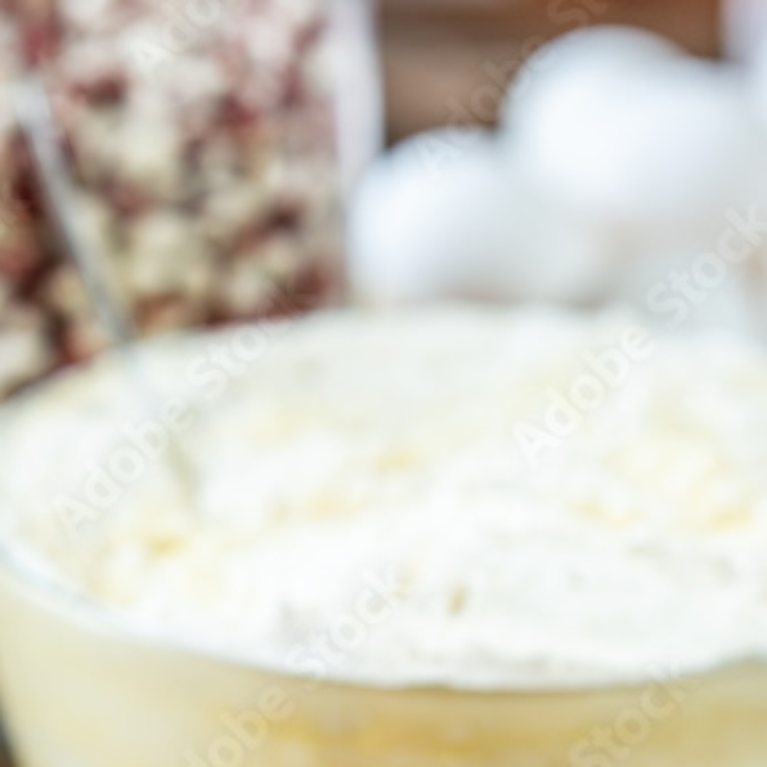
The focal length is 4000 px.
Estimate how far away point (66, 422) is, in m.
0.742
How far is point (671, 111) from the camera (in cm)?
90.8
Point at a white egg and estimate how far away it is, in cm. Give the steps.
Pixel: (465, 227)
Edge pixels: (353, 200), (608, 263)
Size in the image = √((608 - 353)² + (263 - 200)²) = 263 px
Actual size ≈ 5.9 cm
Depth = focal length · actual size / size in the image = 4000 · 5.9 / 263 = 89.7 cm
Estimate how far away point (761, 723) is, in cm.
66.6
